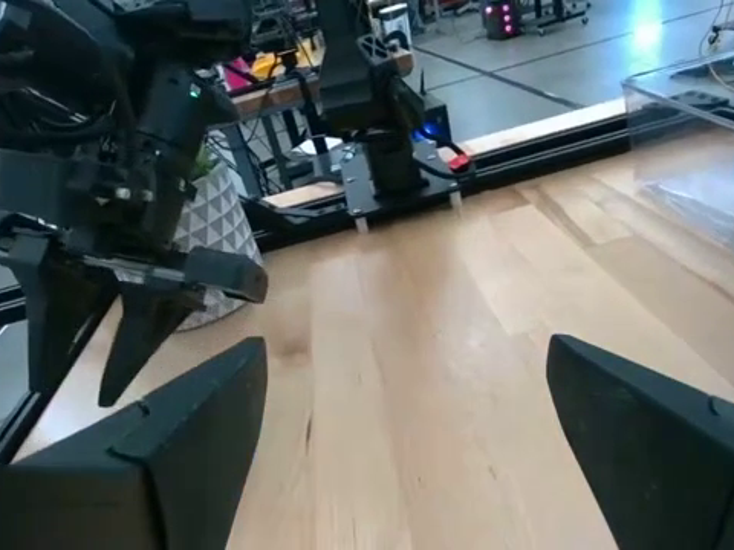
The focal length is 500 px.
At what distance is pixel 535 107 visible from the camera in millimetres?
3477

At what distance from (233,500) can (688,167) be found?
0.420 metres

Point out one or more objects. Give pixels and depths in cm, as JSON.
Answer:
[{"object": "table", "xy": [405, 367], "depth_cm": 34.6}]

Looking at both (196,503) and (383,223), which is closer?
(196,503)

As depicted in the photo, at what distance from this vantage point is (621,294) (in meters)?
0.353

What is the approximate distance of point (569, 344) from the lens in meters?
0.100

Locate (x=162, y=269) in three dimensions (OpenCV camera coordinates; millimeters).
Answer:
(-111, -3, 271)

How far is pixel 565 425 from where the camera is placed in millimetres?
100

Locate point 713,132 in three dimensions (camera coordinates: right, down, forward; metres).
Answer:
(0.231, -0.095, 0.328)

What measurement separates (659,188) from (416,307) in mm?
250

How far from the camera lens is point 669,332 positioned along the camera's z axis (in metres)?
0.310

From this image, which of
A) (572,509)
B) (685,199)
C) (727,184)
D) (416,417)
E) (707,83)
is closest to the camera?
(572,509)

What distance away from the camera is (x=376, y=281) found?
45.3 cm

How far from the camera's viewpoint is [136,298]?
0.922ft

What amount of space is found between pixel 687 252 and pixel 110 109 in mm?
398

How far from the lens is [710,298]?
326mm

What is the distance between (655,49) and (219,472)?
187.41 inches

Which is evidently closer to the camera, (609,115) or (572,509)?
(572,509)
